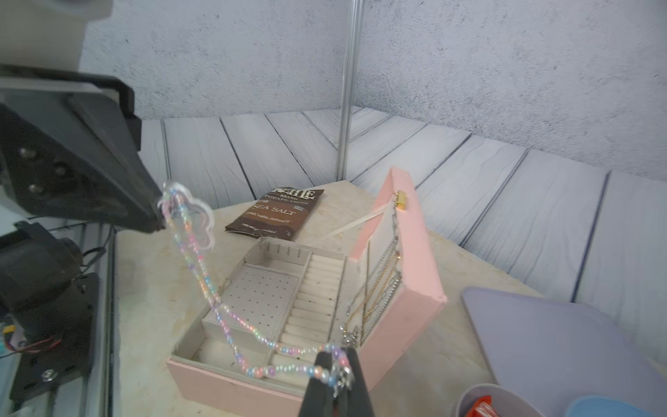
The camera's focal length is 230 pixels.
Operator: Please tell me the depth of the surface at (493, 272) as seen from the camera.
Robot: 20.1 inches
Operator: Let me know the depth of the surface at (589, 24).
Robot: 14.8 inches
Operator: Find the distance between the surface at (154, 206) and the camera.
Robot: 5.3 inches
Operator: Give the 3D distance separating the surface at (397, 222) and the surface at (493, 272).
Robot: 17.8 inches
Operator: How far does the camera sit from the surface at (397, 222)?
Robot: 7.6 inches
